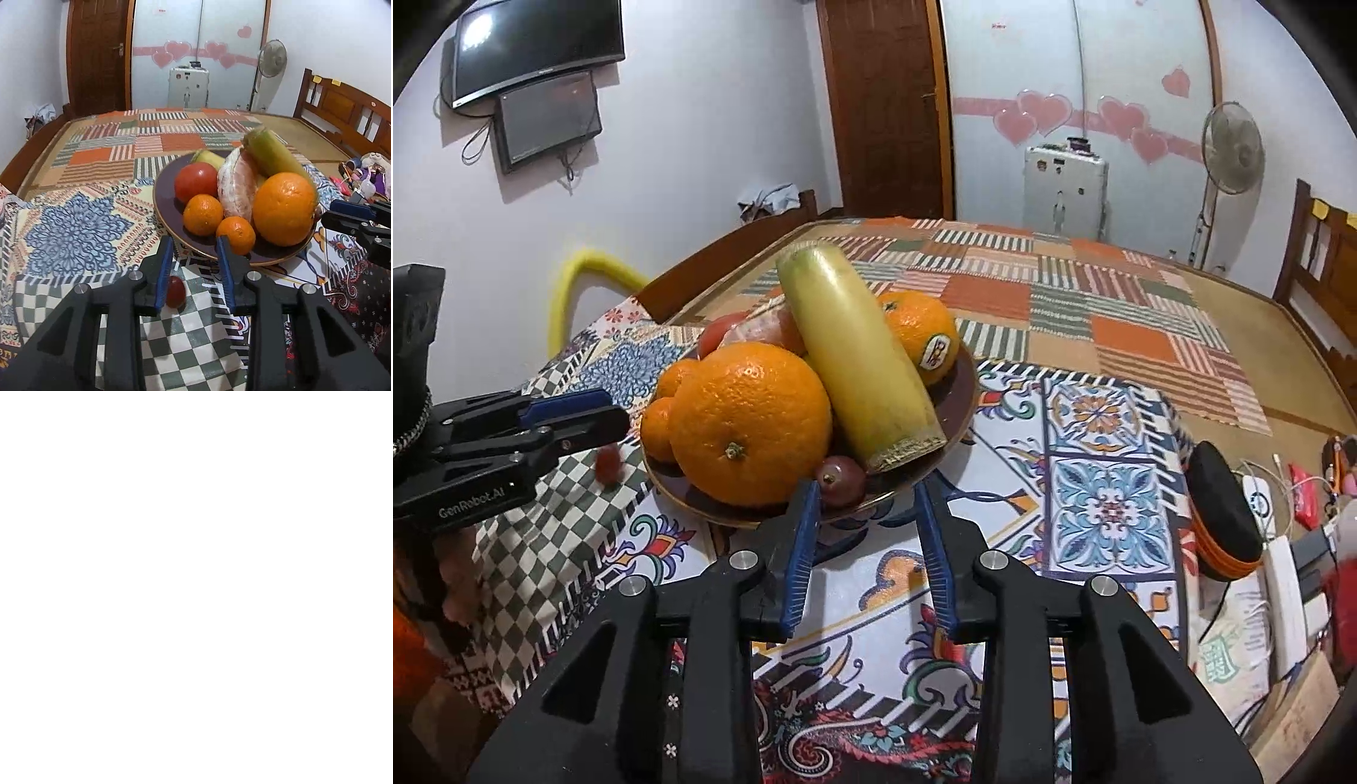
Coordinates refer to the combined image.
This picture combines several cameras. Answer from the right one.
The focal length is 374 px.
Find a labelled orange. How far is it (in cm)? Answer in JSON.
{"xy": [924, 339], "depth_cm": 17.5}
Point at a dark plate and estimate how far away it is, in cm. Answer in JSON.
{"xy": [960, 411], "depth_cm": 17.3}
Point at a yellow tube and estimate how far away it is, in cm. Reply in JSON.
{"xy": [585, 262], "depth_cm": 97.8}
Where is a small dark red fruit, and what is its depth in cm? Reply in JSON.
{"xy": [608, 462], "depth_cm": 19.3}
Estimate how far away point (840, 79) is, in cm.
189.9
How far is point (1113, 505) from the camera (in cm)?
14.5
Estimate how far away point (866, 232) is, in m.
1.090
